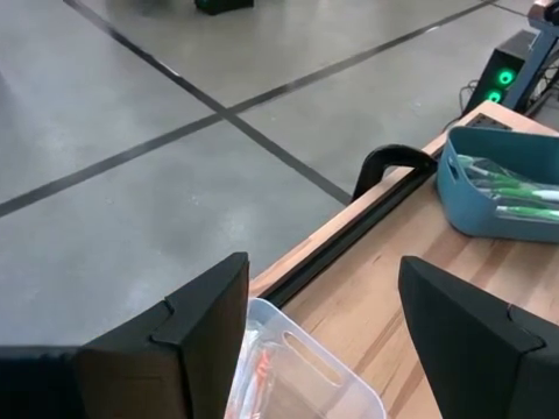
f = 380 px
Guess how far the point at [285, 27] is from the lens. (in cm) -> The point at [285, 27] has a depth from the camera of 306 cm.
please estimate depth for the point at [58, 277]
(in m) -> Looking through the camera, the point at [58, 277] is about 1.34 m away.
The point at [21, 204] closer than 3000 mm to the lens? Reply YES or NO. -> YES
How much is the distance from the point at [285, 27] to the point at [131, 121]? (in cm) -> From the point at [285, 27] to the point at [131, 121] it is 168 cm.
